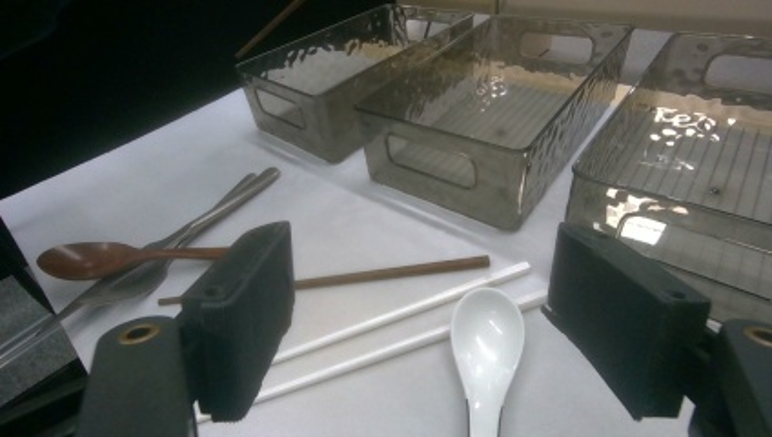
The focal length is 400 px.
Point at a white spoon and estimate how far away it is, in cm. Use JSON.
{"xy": [487, 326], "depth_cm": 23.7}
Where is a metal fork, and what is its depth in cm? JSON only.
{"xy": [135, 283], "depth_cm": 31.6}
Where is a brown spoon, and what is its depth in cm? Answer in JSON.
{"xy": [75, 261], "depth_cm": 30.0}
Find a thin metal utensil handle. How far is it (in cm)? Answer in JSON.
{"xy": [253, 184], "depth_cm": 39.1}
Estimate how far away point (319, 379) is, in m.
0.240
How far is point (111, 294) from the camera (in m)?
0.305
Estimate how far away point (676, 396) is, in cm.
6.9
